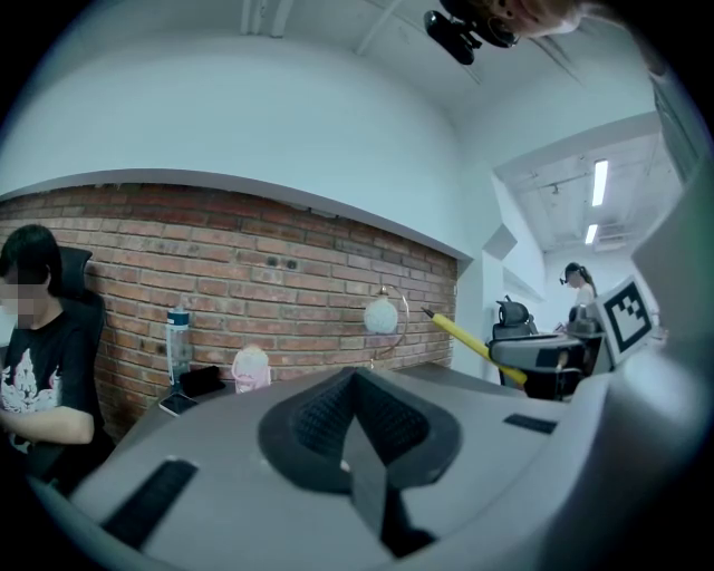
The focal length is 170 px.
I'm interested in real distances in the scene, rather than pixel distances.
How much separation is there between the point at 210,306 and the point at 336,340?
47.8 centimetres

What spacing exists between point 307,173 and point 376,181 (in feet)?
0.93

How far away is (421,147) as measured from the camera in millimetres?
807

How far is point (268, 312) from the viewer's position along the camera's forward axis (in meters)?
0.55

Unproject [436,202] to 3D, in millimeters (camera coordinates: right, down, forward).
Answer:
(438, -449, 809)

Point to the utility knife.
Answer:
(469, 340)

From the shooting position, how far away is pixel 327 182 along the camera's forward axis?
1.735ft

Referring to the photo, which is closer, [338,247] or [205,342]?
[205,342]

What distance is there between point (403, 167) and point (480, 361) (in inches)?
46.36

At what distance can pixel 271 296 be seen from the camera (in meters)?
0.56

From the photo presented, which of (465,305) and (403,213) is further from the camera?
(465,305)

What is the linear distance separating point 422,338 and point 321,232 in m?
0.75

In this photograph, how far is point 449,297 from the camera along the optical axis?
1019 mm

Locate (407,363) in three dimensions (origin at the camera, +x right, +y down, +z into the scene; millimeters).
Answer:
(275, 413, 826)

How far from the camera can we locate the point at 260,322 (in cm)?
53.3

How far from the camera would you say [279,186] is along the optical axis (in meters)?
0.46

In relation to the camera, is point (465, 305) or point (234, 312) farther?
point (465, 305)

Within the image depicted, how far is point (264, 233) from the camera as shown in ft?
1.82
